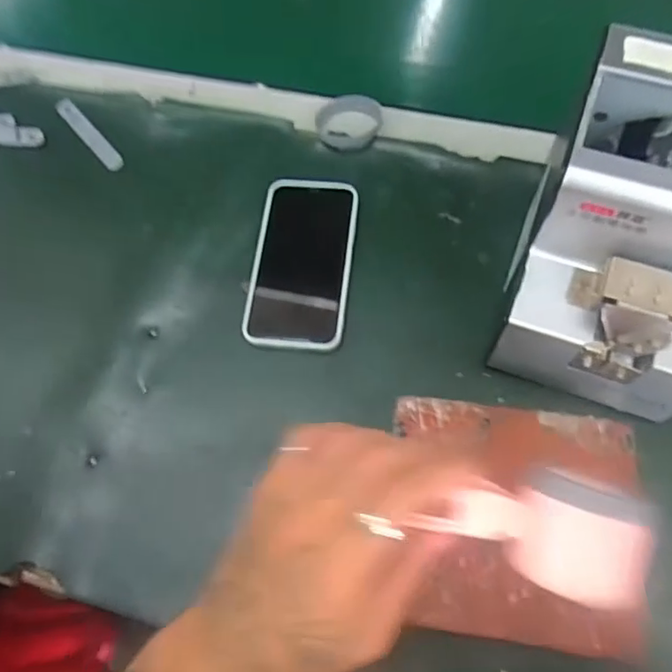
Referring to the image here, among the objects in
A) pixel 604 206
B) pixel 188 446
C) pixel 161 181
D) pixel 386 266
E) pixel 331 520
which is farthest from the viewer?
pixel 161 181

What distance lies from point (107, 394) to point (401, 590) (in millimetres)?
258

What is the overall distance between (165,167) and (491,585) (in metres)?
0.416

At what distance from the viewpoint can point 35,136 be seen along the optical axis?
51.0 centimetres

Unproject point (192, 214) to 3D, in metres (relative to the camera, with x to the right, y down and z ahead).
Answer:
(-0.122, -0.103, 0.480)

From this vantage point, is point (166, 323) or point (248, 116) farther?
point (248, 116)

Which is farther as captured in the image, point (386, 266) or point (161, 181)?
point (161, 181)

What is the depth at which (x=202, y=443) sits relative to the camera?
40.3 centimetres

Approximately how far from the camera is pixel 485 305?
41.9 cm

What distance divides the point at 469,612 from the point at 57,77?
0.568 m

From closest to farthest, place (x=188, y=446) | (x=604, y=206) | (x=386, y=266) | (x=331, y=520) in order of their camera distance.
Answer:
(x=331, y=520) < (x=604, y=206) < (x=188, y=446) < (x=386, y=266)

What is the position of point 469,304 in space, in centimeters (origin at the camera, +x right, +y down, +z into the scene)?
(10.0, -2.3, 42.3)

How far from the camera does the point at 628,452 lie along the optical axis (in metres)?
0.340

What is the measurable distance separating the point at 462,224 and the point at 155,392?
27.2 cm

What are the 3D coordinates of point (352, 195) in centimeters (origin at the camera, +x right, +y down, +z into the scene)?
(1.3, -11.4, 46.2)

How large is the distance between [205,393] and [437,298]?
18.7 centimetres

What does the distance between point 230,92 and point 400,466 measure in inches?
15.97

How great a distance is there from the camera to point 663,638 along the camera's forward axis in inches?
14.60

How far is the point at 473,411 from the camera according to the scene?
354 mm

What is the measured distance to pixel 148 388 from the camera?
0.416 metres

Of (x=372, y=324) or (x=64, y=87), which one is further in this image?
(x=64, y=87)

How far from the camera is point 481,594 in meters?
0.314

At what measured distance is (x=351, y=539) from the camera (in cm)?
25.5
